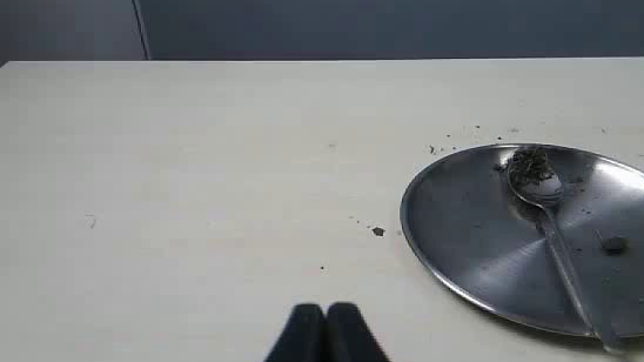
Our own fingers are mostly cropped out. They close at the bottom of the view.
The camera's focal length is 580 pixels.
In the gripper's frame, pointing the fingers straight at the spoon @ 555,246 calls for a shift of 15.5 centimeters right and 9.5 centimeters down.
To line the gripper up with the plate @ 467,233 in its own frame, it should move 10.1 centimeters right and 9.4 centimeters down.
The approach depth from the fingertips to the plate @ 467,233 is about 26.4 centimeters.
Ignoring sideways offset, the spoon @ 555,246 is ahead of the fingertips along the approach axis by 24.6 centimeters.
